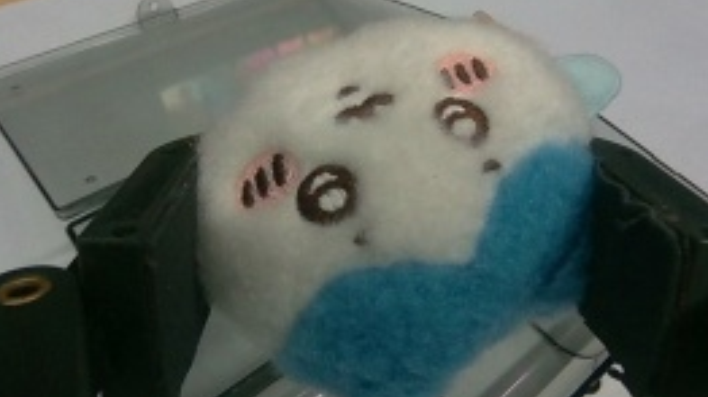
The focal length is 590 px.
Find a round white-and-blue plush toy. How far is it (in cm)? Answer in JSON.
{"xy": [398, 163], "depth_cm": 6.8}
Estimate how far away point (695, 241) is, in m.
0.060
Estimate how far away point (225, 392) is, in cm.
18.0
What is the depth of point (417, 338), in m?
0.071
